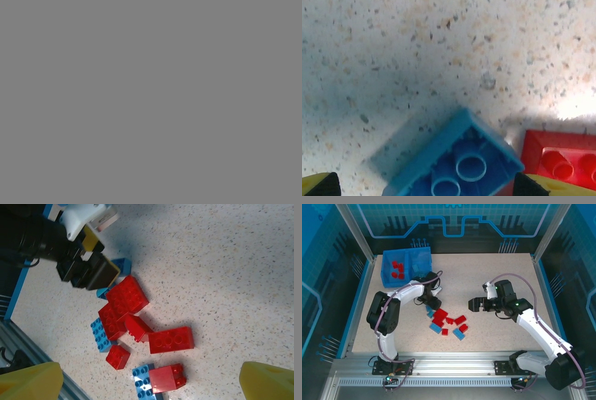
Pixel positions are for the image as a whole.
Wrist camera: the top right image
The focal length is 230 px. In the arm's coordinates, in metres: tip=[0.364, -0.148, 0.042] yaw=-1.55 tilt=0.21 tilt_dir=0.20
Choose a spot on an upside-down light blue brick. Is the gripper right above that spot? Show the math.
Upside-down light blue brick: at (450, 181)
Going straight down, the gripper lands at: (427, 170)
Offset right in the image ≈ 0.011 m
Offset up in the image ≈ -0.006 m
Image right, in the arm's axes = (cos(yaw), sin(yaw)) = (cos(-1.55), sin(-1.55)) = (0.021, -1.000)
Image up, in the arm's axes = (-sin(yaw), cos(yaw)) = (1.000, 0.021)
Move = offset right × image right + offset up × image up = 0.011 × (0.021, -1.000) + (-0.006) × (1.000, 0.021) = (-0.006, -0.011) m
Goal = tip + move = (0.364, -0.148) + (-0.006, -0.011) = (0.358, -0.159) m
Length of the move = √((-0.006)² + (-0.011)²) = 0.013 m
Lined up (within 0.02 m)? 0.013 < 0.02, so yes
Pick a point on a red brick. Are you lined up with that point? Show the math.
Red brick: at (569, 160)
Going straight down, the gripper lands at: (427, 170)
Offset right in the image ≈ 0.061 m
Offset up in the image ≈ 0.006 m
Image right, in the arm's axes = (cos(yaw), sin(yaw)) = (cos(-1.55), sin(-1.55)) = (0.021, -1.000)
Image up, in the arm's axes = (-sin(yaw), cos(yaw)) = (1.000, 0.021)
Move = offset right × image right + offset up × image up = 0.061 × (0.021, -1.000) + 0.006 × (1.000, 0.021) = (0.007, -0.061) m
Goal = tip + move = (0.364, -0.148) + (0.007, -0.061) = (0.371, -0.209) m
Length of the move = √(0.007² + (-0.061)²) = 0.061 m
Lined up (within 0.02 m)? 0.061 ≥ 0.02, so no
